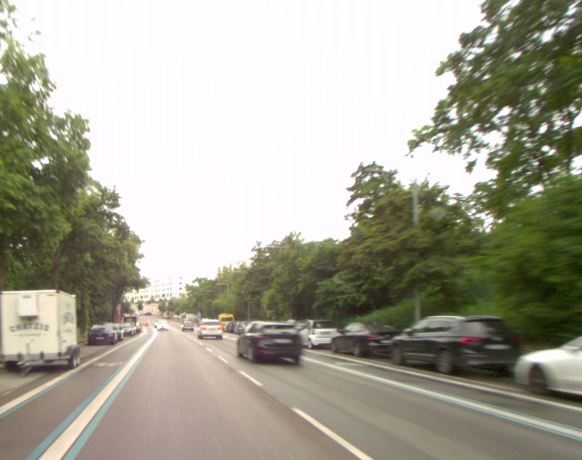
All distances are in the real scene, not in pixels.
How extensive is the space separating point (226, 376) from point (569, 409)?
732 centimetres

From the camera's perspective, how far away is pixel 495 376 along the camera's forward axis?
49.5ft

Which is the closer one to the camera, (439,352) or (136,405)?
(136,405)

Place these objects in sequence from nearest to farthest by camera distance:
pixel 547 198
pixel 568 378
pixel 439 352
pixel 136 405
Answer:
pixel 136 405 → pixel 568 378 → pixel 439 352 → pixel 547 198

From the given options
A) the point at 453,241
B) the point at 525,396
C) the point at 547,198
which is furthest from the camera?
the point at 453,241

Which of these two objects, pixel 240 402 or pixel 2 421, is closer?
pixel 2 421

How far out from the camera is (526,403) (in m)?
10.5

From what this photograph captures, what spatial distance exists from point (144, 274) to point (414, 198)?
45.2 metres

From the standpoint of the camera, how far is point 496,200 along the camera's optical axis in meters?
37.1

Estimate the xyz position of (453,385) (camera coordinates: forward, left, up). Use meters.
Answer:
(12.71, -3.79, -3.89)

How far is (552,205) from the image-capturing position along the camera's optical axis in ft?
53.7

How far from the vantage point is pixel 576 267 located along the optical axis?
1635cm

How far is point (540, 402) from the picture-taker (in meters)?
10.7

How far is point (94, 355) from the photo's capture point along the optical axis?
20456 millimetres

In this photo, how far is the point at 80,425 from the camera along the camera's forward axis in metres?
6.71

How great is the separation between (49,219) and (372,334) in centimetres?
1395

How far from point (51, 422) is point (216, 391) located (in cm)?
400

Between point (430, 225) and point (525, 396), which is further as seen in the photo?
point (430, 225)

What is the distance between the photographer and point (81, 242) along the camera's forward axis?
30777 millimetres

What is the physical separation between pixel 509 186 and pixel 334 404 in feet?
105

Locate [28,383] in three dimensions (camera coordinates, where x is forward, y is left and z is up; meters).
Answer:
(11.24, 7.03, -4.00)

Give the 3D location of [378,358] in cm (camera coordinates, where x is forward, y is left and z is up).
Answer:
(2036, -331, -526)

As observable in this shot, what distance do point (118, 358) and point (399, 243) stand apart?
13515mm
